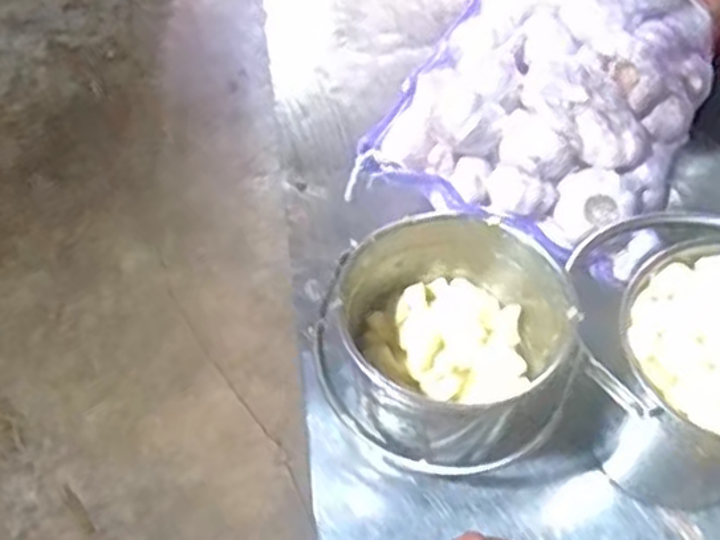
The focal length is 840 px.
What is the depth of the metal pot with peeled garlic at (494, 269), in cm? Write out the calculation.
Edges: (314, 344), (580, 344)
Real size ≈ 17.4 cm
Apparent size = 580 - 314 = 266 px
Distance = focal length * real size / apparent size = 840 * 17.4 / 266 = 54.9 cm
